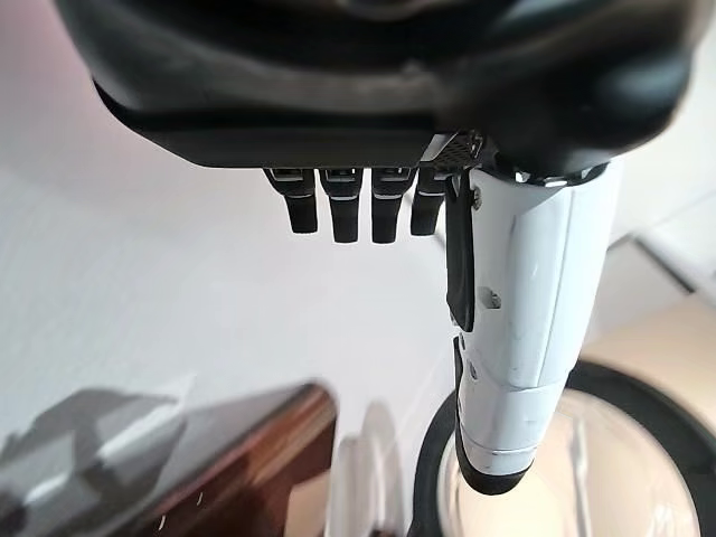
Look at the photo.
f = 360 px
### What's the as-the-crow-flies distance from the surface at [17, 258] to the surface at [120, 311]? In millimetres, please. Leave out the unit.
160

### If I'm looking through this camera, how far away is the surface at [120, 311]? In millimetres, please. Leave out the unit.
625

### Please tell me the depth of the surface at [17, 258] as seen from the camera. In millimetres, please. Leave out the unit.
558

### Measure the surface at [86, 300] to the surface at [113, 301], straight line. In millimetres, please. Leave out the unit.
37

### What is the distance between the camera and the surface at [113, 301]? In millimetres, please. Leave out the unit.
623

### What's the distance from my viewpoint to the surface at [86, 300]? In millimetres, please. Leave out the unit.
599

